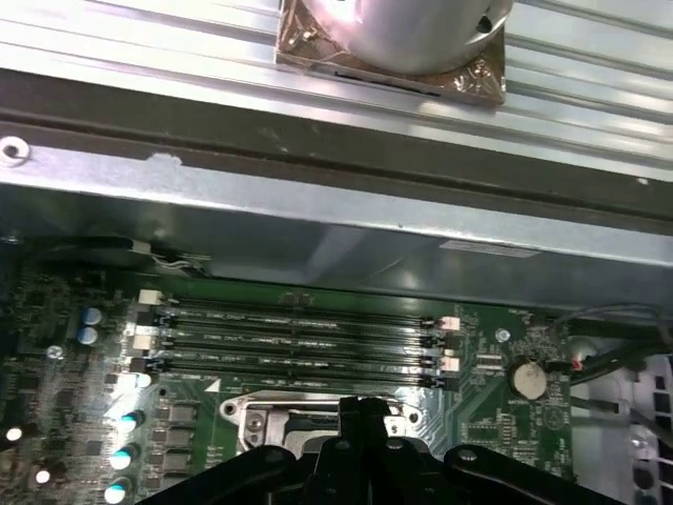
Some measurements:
What's the distance to the point at <54, 68> from the camera position?
(1) 43.5 centimetres (2) 23.7 centimetres
2

What is the direct line distance between the point at <554, 470> and the point at <194, 427>?
(1) 10.0 centimetres (2) 19.5 centimetres
2

What is the true 3D distance from the point at <653, 447> to the point at <64, 116>?
(1) 121.8 centimetres (2) 63.4 centimetres (3) 33.0 centimetres (4) 17.2 centimetres
3

Depth estimate for the point at <554, 470>, please.
(1) 22.8 centimetres (2) 41.9 centimetres
1

What's the depth to the point at <530, 399>?
(1) 13.2 centimetres (2) 39.8 centimetres (3) 69.1 centimetres (4) 22.9 centimetres
4

How far is the point at <242, 208> to the point at <530, 399>?
(1) 10.3 centimetres (2) 7.0 centimetres (3) 15.0 centimetres (4) 21.9 centimetres
4

Figure out whether the point at <242, 208> or the point at <653, 447> is nearer the camera.
(1) the point at <242, 208> (2) the point at <653, 447>
1

Is the point at <64, 116> or the point at <194, 427> the nearer one?
(1) the point at <64, 116> (2) the point at <194, 427>
1

